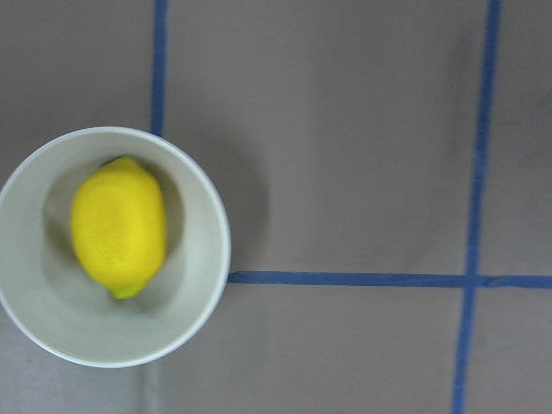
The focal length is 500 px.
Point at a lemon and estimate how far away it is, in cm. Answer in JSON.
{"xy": [118, 227], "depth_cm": 32.5}
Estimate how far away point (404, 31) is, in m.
0.360
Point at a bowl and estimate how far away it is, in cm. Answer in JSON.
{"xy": [42, 309], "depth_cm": 34.2}
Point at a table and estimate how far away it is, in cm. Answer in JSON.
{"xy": [350, 139], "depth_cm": 37.0}
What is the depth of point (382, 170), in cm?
37.3
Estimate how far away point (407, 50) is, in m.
0.362
